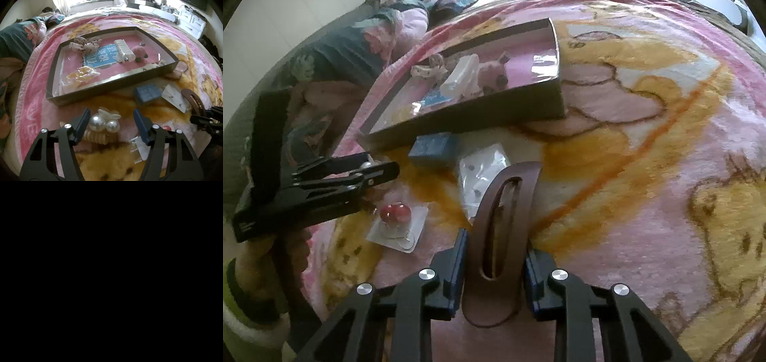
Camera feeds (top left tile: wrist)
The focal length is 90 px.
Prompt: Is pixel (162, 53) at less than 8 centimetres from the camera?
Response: No

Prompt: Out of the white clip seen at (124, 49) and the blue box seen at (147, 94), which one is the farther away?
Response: white clip

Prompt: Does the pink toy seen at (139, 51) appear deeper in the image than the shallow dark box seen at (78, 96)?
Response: Yes

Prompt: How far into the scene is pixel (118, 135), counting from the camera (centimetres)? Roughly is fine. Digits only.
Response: 12

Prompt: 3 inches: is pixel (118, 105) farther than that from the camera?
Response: Yes

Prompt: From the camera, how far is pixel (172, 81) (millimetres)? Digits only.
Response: 167

